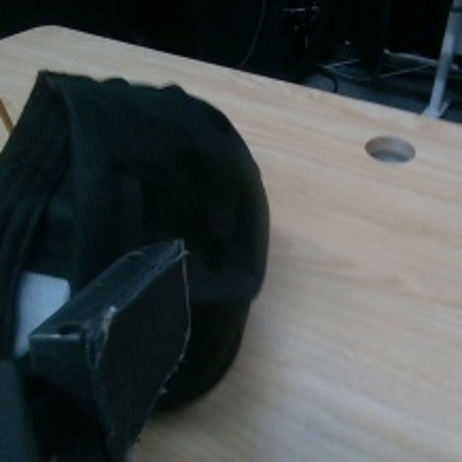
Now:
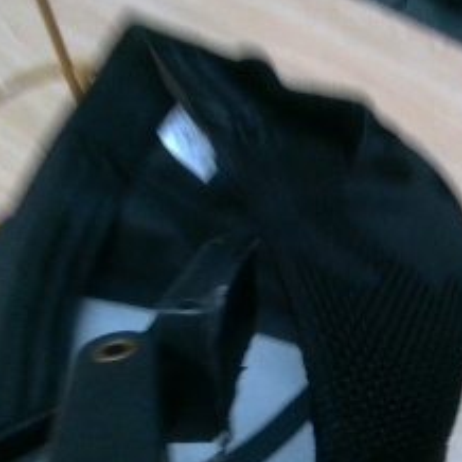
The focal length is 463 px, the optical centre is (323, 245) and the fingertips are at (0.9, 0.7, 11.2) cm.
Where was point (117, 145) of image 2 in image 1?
[42, 163]
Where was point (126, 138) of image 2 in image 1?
[49, 158]
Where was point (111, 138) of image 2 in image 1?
[37, 159]
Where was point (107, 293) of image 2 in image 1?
[42, 268]
